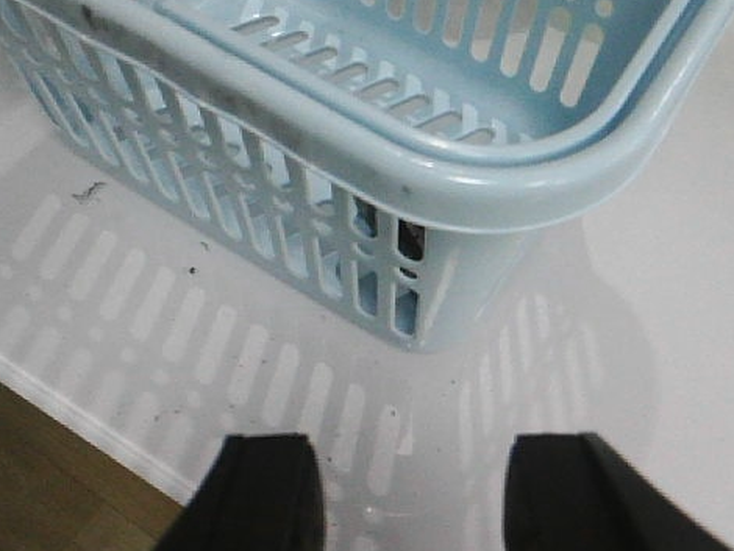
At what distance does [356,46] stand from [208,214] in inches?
6.10

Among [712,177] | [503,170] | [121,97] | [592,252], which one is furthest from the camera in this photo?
[712,177]

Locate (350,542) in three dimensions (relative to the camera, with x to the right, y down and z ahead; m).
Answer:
(-0.007, 0.116, 0.334)

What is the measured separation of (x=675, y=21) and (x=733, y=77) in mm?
283

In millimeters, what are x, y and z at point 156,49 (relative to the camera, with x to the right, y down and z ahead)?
(-60, -65, 225)

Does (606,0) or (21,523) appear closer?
(606,0)

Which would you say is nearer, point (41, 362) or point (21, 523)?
point (41, 362)

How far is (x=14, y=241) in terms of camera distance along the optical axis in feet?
1.317

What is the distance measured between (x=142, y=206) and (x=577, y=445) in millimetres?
347

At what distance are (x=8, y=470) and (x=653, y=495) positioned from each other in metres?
1.167

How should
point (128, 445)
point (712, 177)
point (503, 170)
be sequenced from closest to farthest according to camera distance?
point (503, 170)
point (128, 445)
point (712, 177)

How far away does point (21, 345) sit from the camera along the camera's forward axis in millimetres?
373

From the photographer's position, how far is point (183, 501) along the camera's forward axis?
341mm

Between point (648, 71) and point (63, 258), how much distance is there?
0.298 meters

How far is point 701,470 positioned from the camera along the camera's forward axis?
0.353 meters

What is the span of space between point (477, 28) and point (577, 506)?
0.369 meters

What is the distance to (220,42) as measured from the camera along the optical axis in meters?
0.223

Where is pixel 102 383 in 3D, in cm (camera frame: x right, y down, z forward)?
(-12.4, 5.0, 36.5)

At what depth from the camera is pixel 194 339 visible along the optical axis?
0.378 meters

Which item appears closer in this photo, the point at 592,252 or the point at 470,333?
the point at 470,333

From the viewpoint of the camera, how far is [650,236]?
41.6cm

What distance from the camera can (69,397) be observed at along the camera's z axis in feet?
1.187

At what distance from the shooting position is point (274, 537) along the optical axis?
8.8 centimetres
